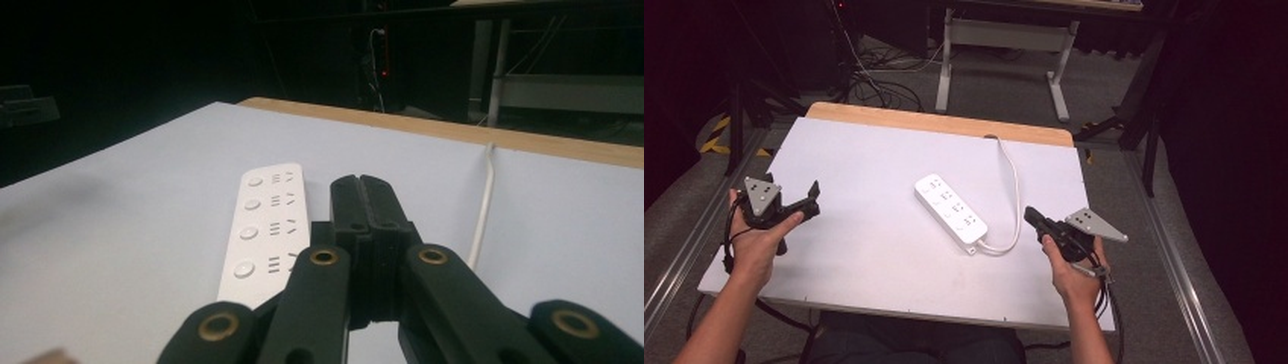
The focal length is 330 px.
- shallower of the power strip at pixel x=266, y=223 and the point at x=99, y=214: the power strip at pixel x=266, y=223
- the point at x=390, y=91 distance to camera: 2286 millimeters
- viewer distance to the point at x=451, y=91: 1904 millimeters
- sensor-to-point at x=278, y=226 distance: 284 millimeters
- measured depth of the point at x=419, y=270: 66 millimeters
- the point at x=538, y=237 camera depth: 276 millimeters
